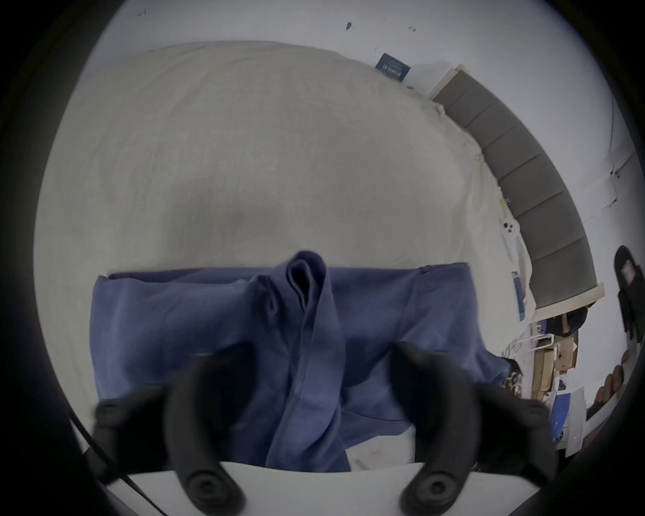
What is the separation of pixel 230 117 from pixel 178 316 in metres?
0.232

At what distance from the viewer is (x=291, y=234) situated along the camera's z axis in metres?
0.165

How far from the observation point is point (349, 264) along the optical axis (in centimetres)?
18.0

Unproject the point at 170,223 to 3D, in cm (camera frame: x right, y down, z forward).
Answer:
(-12.8, -2.9, 12.5)

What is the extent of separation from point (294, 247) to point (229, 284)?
63mm

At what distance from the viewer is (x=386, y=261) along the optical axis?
198 millimetres

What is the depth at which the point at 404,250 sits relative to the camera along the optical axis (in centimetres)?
21.3

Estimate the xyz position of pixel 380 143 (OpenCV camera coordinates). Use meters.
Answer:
(0.093, -0.189, 0.267)

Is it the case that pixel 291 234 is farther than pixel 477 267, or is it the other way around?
pixel 477 267

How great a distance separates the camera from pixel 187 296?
0.357 feet

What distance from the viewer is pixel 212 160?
0.154 m

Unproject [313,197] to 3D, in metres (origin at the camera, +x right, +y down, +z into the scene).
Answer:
(-0.010, -0.062, 0.185)

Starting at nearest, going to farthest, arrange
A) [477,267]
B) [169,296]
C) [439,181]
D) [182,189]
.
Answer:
[169,296], [182,189], [477,267], [439,181]

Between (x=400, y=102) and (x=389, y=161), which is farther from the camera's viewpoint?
(x=400, y=102)

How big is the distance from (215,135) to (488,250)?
52.8 centimetres

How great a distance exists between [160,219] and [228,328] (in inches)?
4.41

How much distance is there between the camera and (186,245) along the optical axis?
12.8 cm

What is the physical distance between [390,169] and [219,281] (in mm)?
262

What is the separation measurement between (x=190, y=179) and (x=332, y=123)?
0.212 meters

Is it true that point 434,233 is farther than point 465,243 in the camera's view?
No

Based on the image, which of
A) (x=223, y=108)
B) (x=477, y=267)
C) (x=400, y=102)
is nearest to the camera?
(x=223, y=108)

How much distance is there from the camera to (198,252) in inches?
5.13

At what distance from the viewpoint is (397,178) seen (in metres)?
0.251
